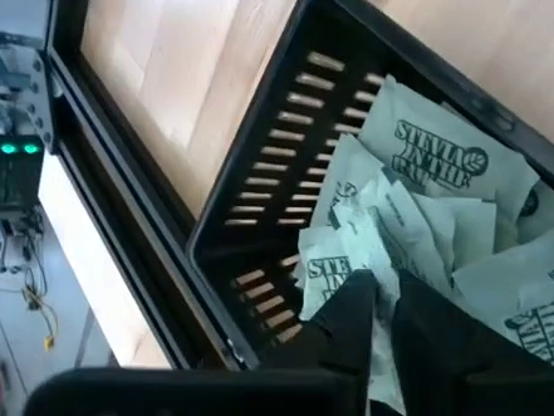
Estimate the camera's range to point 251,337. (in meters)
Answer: Along the camera's viewing axis, point 251,337 is 0.146 meters out.
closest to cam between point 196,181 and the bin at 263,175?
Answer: In the comparison between point 196,181 and the bin at 263,175, the closer to the camera is the bin at 263,175.
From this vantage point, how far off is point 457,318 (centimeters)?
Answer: Point 457,318 lies at roughly 7.2 centimeters from the camera.
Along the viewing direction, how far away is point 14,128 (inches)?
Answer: Point 14,128 sits 124.6 inches from the camera.
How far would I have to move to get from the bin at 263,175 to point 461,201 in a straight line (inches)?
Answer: Measured point to point, the bin at 263,175 and point 461,201 are 2.8 inches apart.
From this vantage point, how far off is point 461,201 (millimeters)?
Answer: Relative to the camera, point 461,201 sits at a depth of 103 millimeters.
